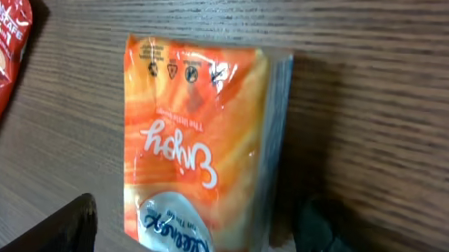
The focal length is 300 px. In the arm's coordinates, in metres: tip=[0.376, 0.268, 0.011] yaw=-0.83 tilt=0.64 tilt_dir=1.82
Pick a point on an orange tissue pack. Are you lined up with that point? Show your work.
Orange tissue pack: pixel (194, 151)
Spot straight below the gripper: (194, 208)
Error right in the picture ≈ 0.009 m
Error up in the picture ≈ 0.024 m
Picture right, in the arm's axes = (cos(yaw), sin(yaw)) = (cos(-0.83), sin(-0.83)) = (0.675, -0.738)
Picture up, in the arm's axes = (-sin(yaw), cos(yaw)) = (0.738, 0.675)
Move = error right × picture right + error up × picture up = 0.009 × (0.675, -0.738) + 0.024 × (0.738, 0.675) = (0.024, 0.010) m
New position = tip + move = (0.376, 0.268) + (0.024, 0.010) = (0.400, 0.278) m
Distance to move = √(0.024² + 0.010²) = 0.026 m
Lined up (within 0.02 m)? 0.026 ≥ 0.02, so no
